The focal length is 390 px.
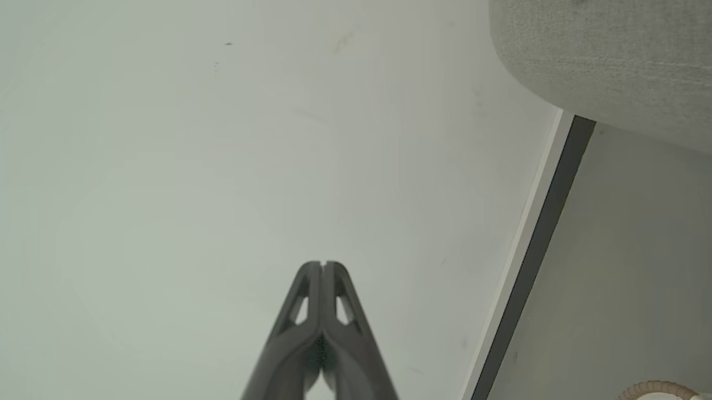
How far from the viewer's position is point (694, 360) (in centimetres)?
46.9

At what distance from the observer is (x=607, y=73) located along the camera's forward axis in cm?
25.0

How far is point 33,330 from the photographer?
0.67 m

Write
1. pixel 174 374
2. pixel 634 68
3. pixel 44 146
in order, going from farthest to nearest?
pixel 174 374
pixel 44 146
pixel 634 68

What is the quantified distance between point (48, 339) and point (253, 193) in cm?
51.7

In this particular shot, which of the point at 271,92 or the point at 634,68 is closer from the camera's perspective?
the point at 634,68

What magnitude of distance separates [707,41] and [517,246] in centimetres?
60.0

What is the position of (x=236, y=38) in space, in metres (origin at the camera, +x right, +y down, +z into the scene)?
(-0.171, -0.227, 0.565)

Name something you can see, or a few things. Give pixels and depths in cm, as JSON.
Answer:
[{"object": "seat", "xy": [680, 43], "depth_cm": 19.0}]

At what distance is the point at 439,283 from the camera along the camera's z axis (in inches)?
29.31

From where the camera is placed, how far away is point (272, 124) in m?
0.61

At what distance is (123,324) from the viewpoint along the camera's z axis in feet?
2.27

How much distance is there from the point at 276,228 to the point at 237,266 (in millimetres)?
104

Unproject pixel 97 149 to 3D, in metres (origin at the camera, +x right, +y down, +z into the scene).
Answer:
(-0.405, -0.081, 0.588)

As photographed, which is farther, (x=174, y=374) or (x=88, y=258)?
(x=174, y=374)

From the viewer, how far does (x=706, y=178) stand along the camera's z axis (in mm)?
498

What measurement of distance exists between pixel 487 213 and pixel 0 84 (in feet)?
2.61

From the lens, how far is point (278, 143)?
24.39 inches
